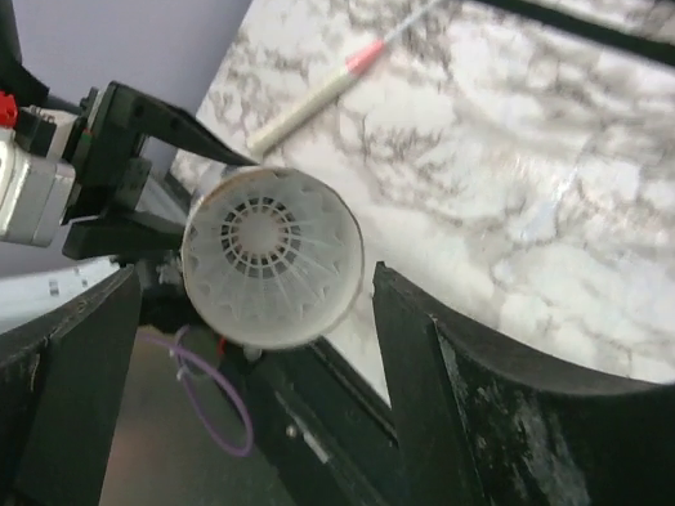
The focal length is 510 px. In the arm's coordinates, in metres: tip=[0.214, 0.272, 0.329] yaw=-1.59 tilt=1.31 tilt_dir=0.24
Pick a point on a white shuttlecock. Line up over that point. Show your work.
White shuttlecock: pixel (271, 247)
Spot straight below the gripper: (352, 298)
Error right in the picture ≈ -0.021 m
Error up in the picture ≈ 0.020 m
Picture right, in the arm's axes = (cos(yaw), sin(yaw)) = (cos(-1.59), sin(-1.59)) = (-0.019, -1.000)
Picture up, in the arm's axes = (-sin(yaw), cos(yaw)) = (1.000, -0.019)
Move = error right × picture right + error up × picture up = -0.021 × (-0.019, -1.000) + 0.020 × (1.000, -0.019) = (0.020, 0.021) m
Goal = tip + move = (0.214, 0.272) + (0.020, 0.021) = (0.234, 0.293) m
Distance to move = √(0.020² + 0.021²) = 0.029 m
Already lined up (within 0.02 m)? 0.029 ≥ 0.02, so no
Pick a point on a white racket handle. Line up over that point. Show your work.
White racket handle: pixel (331, 88)
Spot straight below the gripper: (352, 298)
Error right in the picture ≈ -0.181 m
Error up in the picture ≈ 0.282 m
Picture right, in the arm's axes = (cos(yaw), sin(yaw)) = (cos(-1.59), sin(-1.59)) = (-0.019, -1.000)
Picture up, in the arm's axes = (-sin(yaw), cos(yaw)) = (1.000, -0.019)
Move = error right × picture right + error up × picture up = -0.181 × (-0.019, -1.000) + 0.282 × (1.000, -0.019) = (0.285, 0.176) m
Goal = tip + move = (0.214, 0.272) + (0.285, 0.176) = (0.499, 0.448) m
Distance to move = √(0.285² + 0.176²) = 0.335 m
Already lined up (within 0.02 m)? 0.335 ≥ 0.02, so no
